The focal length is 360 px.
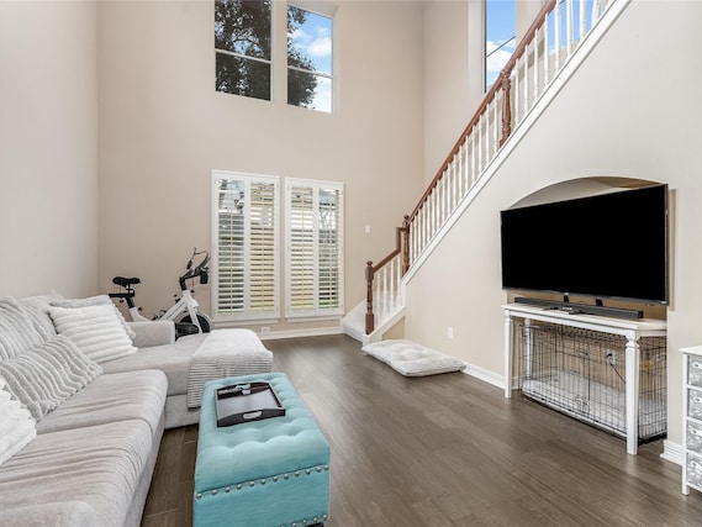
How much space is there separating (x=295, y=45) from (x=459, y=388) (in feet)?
18.8

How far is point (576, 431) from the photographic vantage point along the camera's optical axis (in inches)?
101

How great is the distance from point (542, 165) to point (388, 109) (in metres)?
4.02

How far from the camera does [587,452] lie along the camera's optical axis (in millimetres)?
2281

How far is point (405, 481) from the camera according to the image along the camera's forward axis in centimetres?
198

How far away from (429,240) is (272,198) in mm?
2540

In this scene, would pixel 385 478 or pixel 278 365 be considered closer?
pixel 385 478

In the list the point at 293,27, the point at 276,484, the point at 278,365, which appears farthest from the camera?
the point at 293,27

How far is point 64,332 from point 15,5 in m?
2.46

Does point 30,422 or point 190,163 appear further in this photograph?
point 190,163

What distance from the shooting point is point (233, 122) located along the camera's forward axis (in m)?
5.46

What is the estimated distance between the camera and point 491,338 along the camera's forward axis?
3629 millimetres

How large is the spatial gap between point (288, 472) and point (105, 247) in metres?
4.59

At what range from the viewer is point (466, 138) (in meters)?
4.08

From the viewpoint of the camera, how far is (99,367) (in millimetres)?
2446

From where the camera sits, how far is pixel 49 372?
6.50 ft

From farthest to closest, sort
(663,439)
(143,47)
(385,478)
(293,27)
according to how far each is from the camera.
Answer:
(293,27)
(143,47)
(663,439)
(385,478)

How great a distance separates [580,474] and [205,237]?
196 inches

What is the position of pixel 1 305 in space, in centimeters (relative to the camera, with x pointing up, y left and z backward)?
(-25, 207, -216)

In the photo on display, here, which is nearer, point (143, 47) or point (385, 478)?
point (385, 478)

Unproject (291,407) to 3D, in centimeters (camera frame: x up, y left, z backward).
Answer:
(-77, 31, -193)

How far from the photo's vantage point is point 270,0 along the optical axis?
5.78 m

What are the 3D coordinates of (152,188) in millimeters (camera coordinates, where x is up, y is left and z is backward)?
(1040, 2744, -5030)
